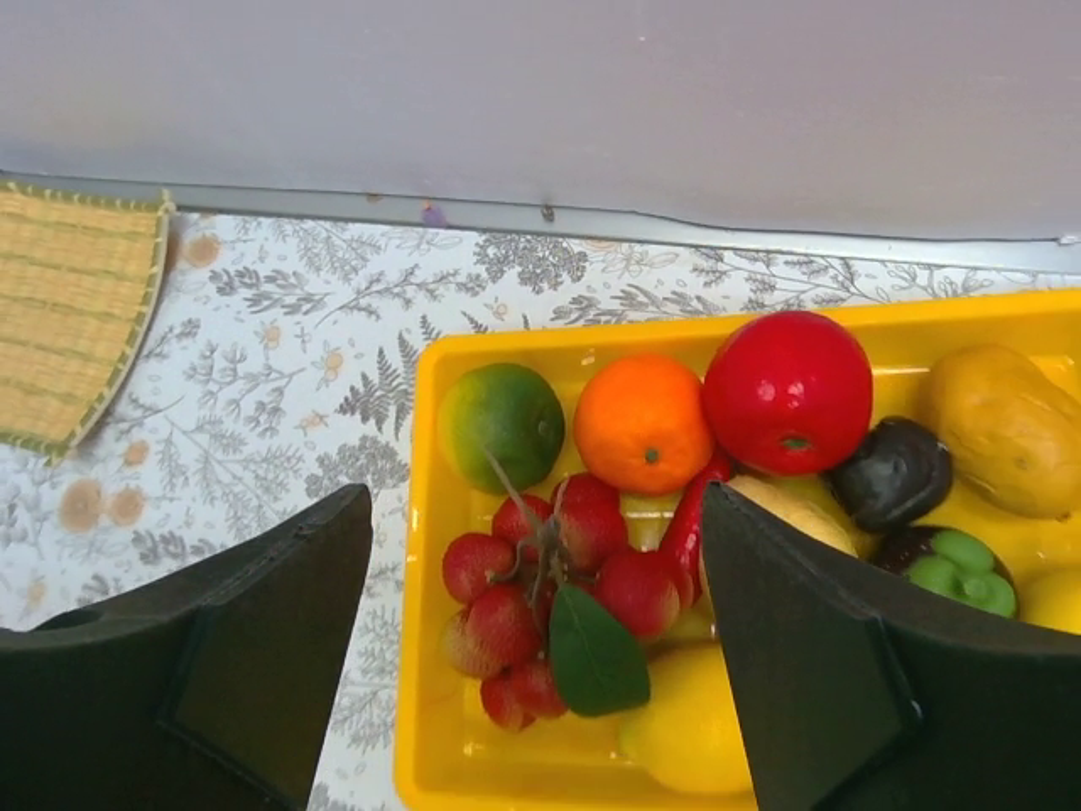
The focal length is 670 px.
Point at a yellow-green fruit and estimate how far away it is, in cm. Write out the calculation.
Position in the image: (500, 406)
Opposite edges: (441, 449), (561, 408)
Span in the image = √((561 − 441)² + (449 − 408)²) = 127 px
Actual span ≈ 7.0 cm
Depth = focal length × actual span / span in the image = 670 × 7.0 / 127 = 36.9 cm
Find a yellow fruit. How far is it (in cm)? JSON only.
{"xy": [1007, 423], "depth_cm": 30.2}
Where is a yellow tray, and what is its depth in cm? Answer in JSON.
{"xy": [456, 761], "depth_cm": 35.2}
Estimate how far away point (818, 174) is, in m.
0.379
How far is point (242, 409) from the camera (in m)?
0.472
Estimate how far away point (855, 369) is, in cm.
29.5
